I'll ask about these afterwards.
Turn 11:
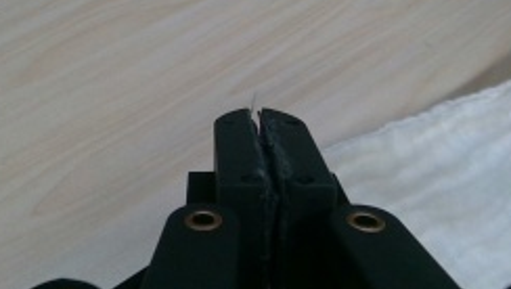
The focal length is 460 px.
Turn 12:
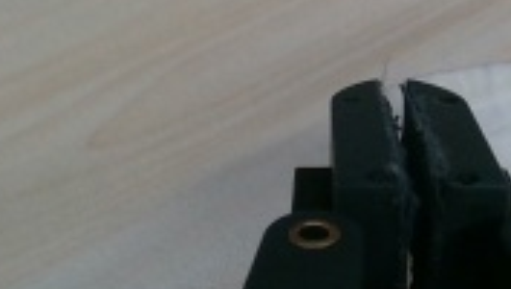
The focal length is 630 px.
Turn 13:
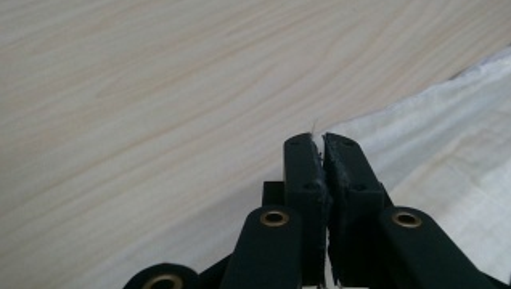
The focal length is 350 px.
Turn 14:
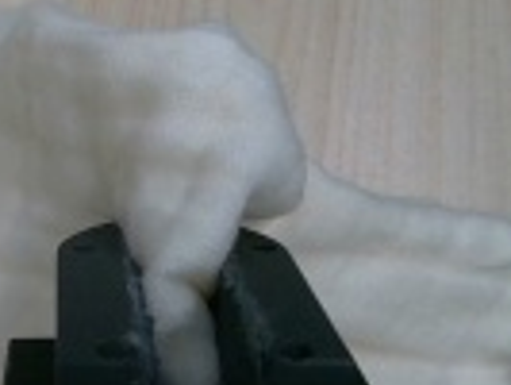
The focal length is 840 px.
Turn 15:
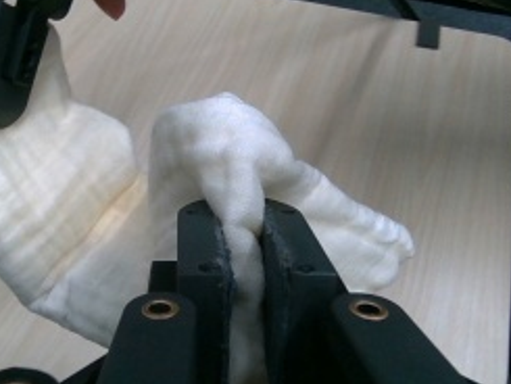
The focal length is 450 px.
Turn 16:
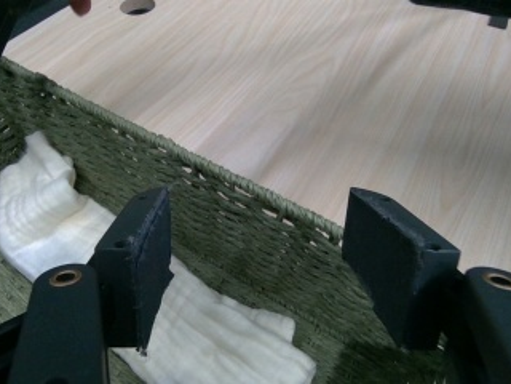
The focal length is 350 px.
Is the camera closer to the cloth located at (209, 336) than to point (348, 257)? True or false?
false
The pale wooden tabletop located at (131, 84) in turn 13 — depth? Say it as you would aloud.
twenty-four centimetres
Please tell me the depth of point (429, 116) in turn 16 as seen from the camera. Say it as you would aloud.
thirty-eight centimetres
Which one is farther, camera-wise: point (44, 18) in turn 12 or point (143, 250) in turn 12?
point (44, 18) in turn 12
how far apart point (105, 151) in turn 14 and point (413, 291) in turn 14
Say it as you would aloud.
five centimetres
